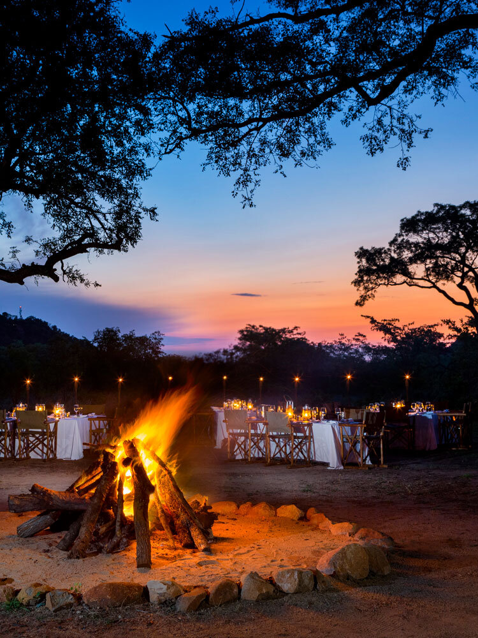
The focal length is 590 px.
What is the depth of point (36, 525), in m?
4.746
